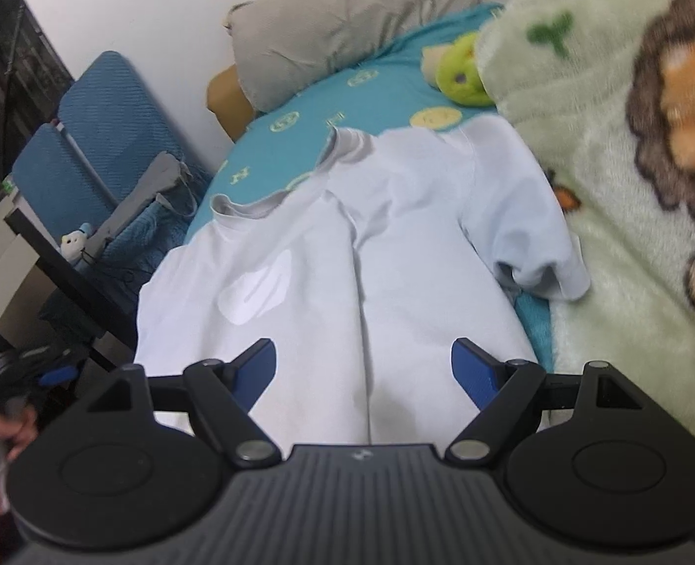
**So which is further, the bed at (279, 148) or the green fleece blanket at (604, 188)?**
bed

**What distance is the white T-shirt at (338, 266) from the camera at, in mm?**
300

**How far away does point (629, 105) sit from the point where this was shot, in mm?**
147

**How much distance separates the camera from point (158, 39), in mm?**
896

